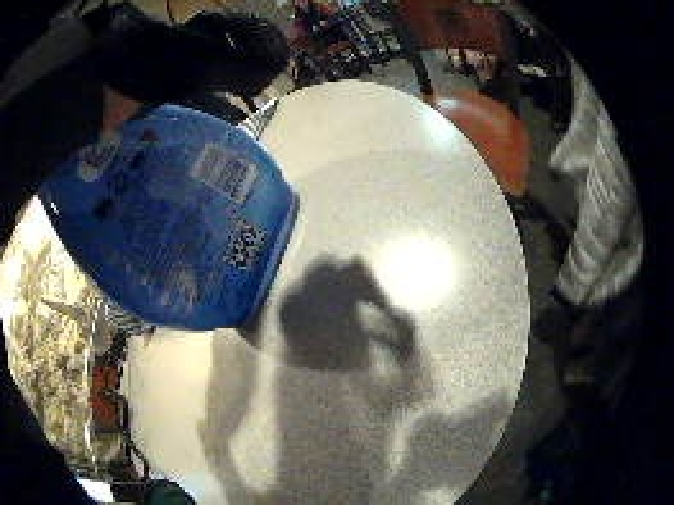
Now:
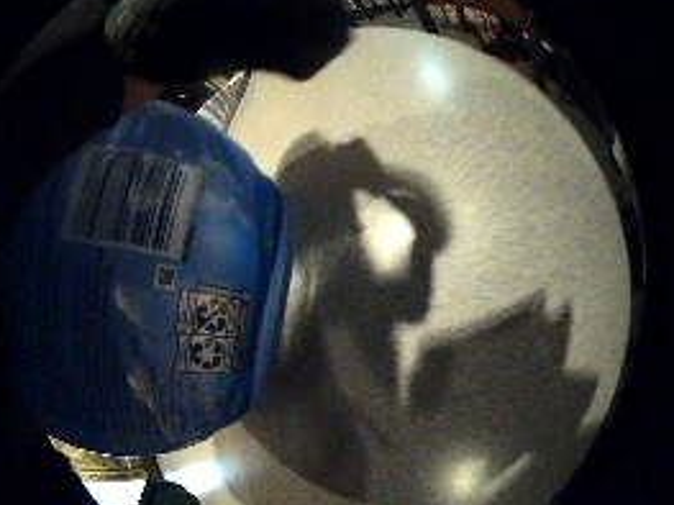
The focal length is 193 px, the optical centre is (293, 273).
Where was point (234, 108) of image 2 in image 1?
[263, 127]
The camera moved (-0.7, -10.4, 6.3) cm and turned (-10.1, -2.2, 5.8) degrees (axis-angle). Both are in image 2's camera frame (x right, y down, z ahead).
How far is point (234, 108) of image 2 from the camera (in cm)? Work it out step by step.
In image 1: (263, 127)
Lens distortion: too large to triangulate
Depth by eye ≈ 14.0 cm
